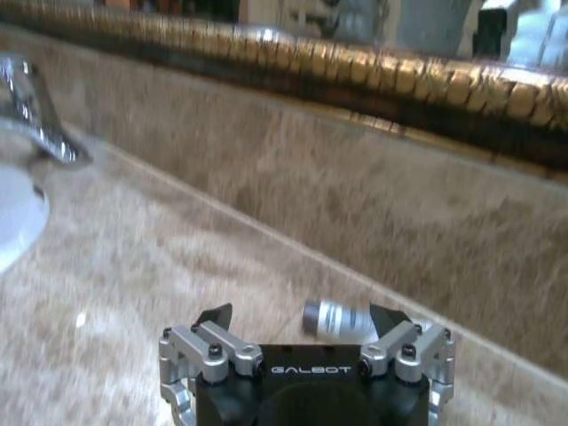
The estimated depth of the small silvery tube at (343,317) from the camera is 26.4 cm.
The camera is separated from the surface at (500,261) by 24.5 cm.
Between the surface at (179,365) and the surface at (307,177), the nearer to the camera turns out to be the surface at (179,365).
